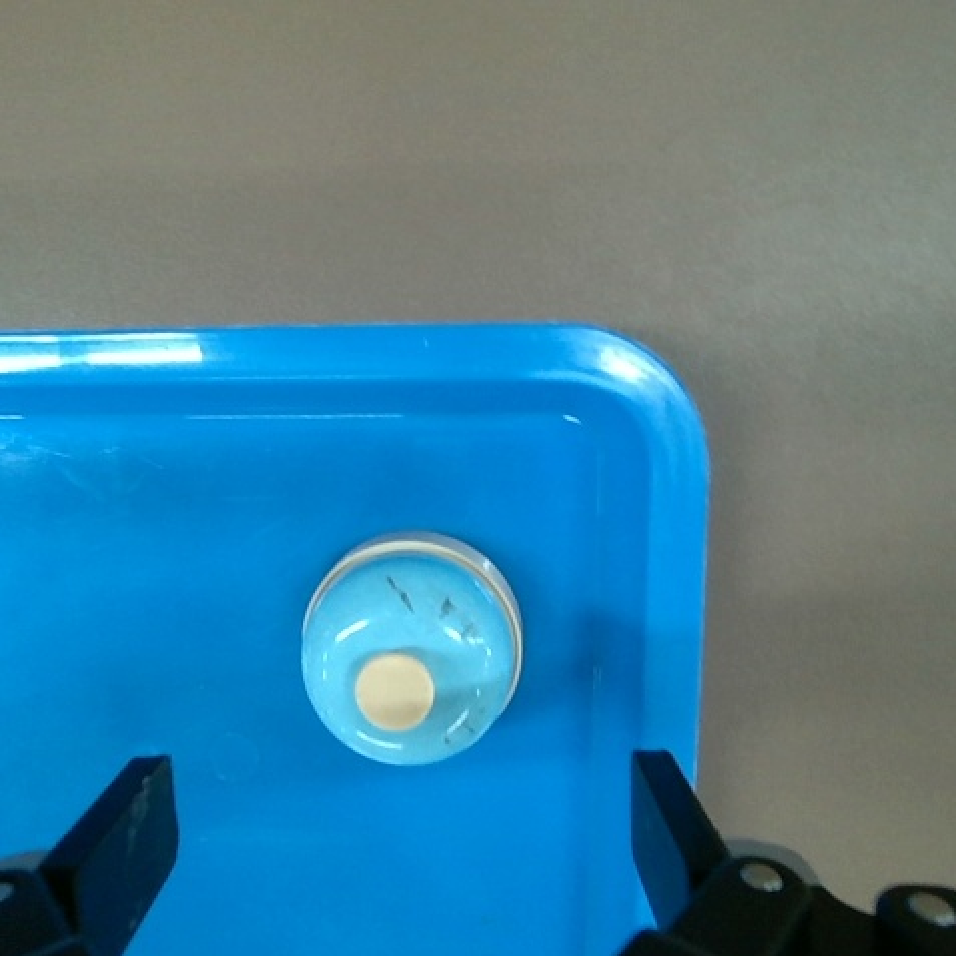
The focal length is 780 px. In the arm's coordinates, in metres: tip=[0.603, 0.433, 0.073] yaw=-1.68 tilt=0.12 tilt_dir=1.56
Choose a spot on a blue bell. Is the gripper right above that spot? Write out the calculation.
Blue bell: pixel (411, 646)
Spot straight below the gripper: (422, 709)
Gap right in the picture ≈ -0.003 m
Gap up in the picture ≈ 0.016 m
Picture right, in the arm's axes = (cos(yaw), sin(yaw)) = (cos(-1.68), sin(-1.68)) = (-0.109, -0.994)
Picture up, in the arm's axes = (-sin(yaw), cos(yaw)) = (0.994, -0.109)
Move = gap right × picture right + gap up × picture up = -0.003 × (-0.109, -0.994) + 0.016 × (0.994, -0.109) = (0.016, 0.001) m
Target = tip + move = (0.603, 0.433) + (0.016, 0.001) = (0.619, 0.434) m
Length of the move = √(0.016² + 0.001²) = 0.016 m
Lined up (within 0.02 m)? 0.016 < 0.02, so yes
